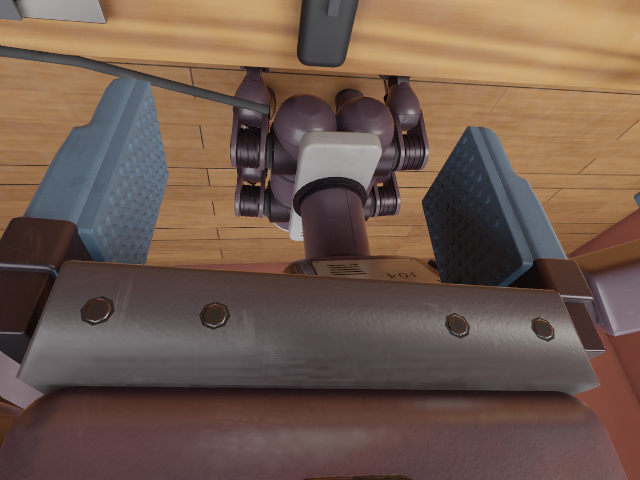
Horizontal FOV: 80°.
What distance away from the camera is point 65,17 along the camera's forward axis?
38.5 centimetres

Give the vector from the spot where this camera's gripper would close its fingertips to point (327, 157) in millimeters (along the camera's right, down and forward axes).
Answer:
(20, -157, 731)

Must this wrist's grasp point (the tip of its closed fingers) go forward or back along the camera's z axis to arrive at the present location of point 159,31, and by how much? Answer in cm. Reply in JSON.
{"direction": "forward", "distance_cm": 29.5}

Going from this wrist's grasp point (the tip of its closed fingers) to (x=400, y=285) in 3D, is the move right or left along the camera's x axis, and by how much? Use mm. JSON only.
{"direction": "right", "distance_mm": 19}

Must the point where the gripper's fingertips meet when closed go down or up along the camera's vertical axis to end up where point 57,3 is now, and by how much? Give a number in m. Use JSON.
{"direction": "up", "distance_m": 0.203}

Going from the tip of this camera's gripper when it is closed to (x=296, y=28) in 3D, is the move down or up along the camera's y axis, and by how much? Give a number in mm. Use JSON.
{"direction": "up", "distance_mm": 213}

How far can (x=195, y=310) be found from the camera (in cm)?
6.2

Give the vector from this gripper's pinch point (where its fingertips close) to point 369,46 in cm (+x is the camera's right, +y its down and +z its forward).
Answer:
(6.4, -20.7, 33.6)

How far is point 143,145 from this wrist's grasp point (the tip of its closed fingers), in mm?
51

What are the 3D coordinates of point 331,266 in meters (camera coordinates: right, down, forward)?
(0.020, 0.046, 0.666)

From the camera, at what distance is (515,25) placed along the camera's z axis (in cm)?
46.0

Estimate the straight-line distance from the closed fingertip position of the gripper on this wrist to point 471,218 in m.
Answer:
0.056

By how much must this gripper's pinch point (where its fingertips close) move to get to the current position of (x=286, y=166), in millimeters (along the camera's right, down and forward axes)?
(-78, -149, 794)

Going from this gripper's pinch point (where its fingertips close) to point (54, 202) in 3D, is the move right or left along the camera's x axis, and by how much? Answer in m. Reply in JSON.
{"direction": "left", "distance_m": 0.050}

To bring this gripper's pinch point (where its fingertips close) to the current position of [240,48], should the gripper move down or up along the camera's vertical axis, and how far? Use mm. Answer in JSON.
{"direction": "up", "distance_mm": 197}

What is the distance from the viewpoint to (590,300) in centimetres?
8.7

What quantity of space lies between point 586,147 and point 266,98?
1742mm

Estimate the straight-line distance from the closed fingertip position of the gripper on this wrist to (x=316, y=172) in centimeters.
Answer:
78.4

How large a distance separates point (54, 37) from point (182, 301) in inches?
19.72

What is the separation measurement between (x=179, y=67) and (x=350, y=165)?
2.572ft
